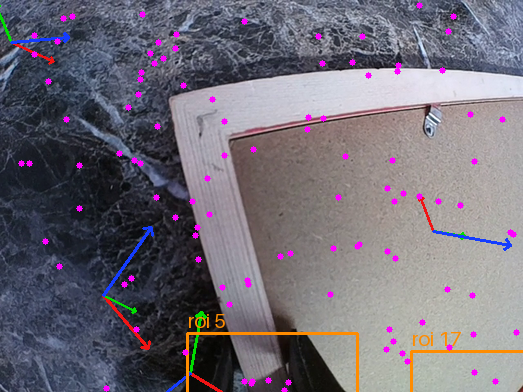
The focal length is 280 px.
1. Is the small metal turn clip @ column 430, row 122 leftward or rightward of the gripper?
Right.
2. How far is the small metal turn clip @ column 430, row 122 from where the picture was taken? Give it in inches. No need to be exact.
Around 4 inches.
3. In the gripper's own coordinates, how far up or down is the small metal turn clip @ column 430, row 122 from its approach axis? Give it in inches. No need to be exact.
Up: 3 inches.
